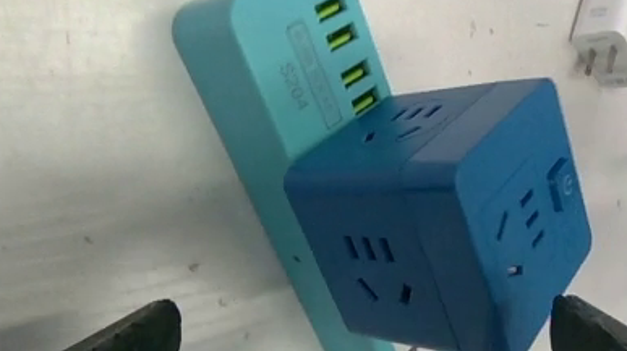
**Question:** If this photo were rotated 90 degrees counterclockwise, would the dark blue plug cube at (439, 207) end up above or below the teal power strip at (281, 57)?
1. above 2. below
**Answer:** 1

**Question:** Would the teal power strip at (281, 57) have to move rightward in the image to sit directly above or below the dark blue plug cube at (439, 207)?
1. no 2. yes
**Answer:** 2

